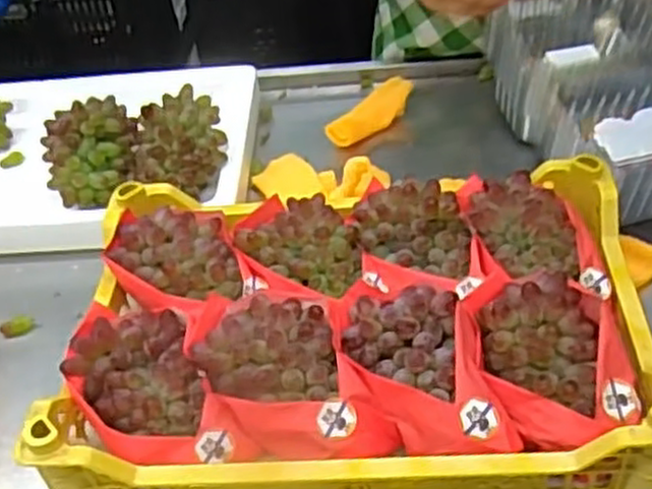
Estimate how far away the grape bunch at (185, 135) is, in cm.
89.0
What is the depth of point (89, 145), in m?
0.840
